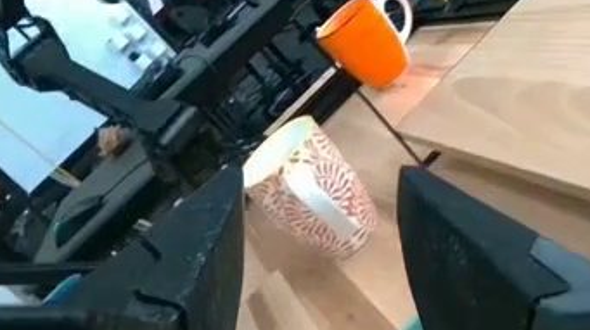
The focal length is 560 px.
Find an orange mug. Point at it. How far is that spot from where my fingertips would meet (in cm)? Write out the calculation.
Where the fingertips would meet: pixel (331, 192), depth ~ 10.9 cm
Orange mug: pixel (360, 40), depth ~ 69.1 cm
Forward = object depth - fingertip depth = 69.1 - 10.9 = 58.2 cm
Right of the fingertips ~ 9.3 cm
Down from the fingertips ~ -8.7 cm
Total distance = sqrt(forward**2 + right**2 + down**2) = sqrt(58.2**2 + 9.3**2 + (-8.7)**2) = 59.6 cm
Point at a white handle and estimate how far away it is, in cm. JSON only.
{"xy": [300, 178], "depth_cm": 44.2}
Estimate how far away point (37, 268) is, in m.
0.737
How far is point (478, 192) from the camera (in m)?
0.424
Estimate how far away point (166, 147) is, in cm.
71.1
